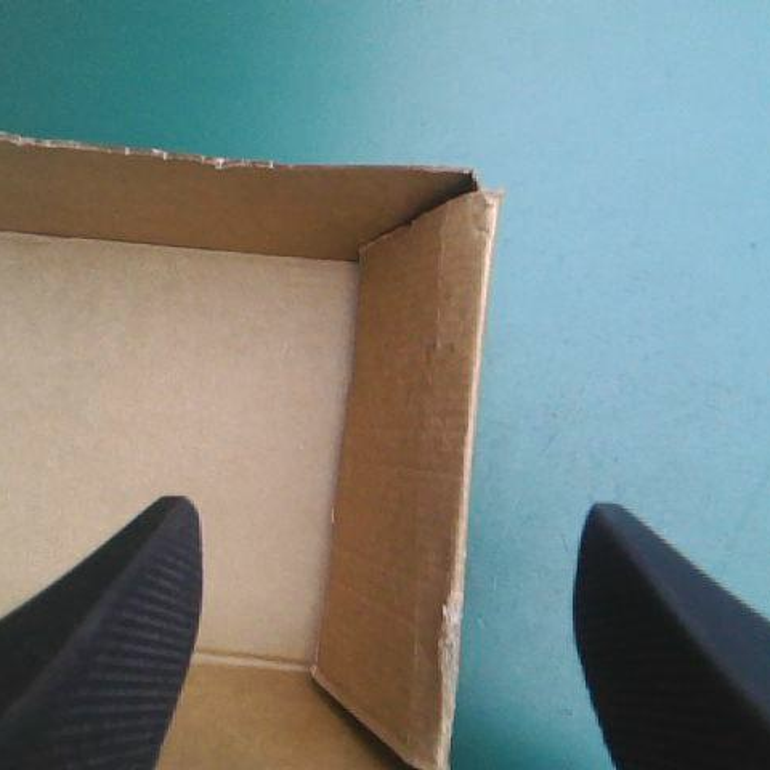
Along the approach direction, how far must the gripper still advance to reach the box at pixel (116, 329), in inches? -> 7.9in
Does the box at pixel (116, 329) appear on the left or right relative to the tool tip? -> left
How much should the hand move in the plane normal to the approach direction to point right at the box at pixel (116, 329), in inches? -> left by 4.3in, down by 1.3in
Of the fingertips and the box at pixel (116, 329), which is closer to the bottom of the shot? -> the fingertips
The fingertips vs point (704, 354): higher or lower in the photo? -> lower
